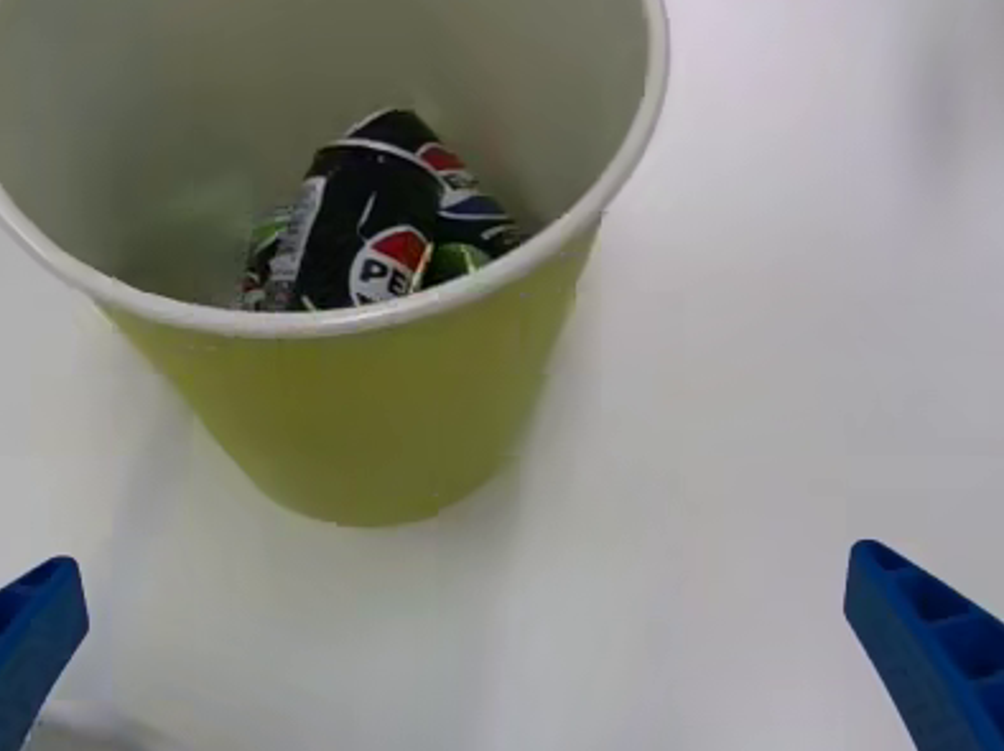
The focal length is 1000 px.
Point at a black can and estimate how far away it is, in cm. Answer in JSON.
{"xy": [352, 227], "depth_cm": 34.8}
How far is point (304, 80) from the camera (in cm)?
43.1
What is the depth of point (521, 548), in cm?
44.6
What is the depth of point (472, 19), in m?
0.389
